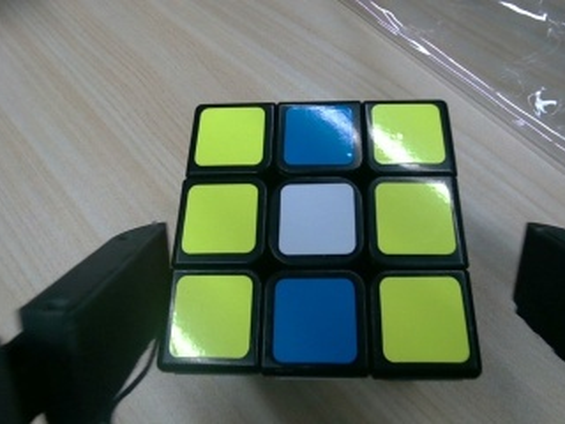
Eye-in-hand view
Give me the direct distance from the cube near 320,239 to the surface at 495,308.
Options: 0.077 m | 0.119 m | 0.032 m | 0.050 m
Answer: 0.077 m
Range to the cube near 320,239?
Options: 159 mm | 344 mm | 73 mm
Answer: 73 mm
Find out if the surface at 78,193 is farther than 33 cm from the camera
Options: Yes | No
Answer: No
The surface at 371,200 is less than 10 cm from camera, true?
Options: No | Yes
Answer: Yes
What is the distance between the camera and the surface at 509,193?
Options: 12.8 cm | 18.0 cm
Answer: 12.8 cm
